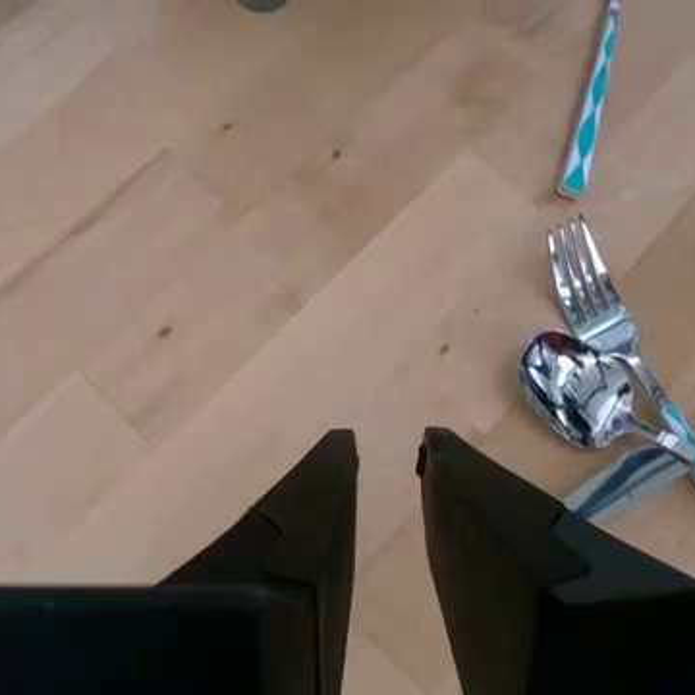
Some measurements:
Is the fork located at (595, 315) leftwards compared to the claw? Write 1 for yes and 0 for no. 0
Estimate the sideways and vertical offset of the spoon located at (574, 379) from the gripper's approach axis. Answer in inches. Right 3.3 in, down 1.5 in
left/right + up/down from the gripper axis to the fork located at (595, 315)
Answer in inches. Right 4.0 in, down 0.9 in
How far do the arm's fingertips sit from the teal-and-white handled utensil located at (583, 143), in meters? Around 0.246 m
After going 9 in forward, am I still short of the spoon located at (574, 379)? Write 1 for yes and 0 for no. 0
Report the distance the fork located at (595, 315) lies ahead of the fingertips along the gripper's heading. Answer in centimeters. Around 16.6 cm
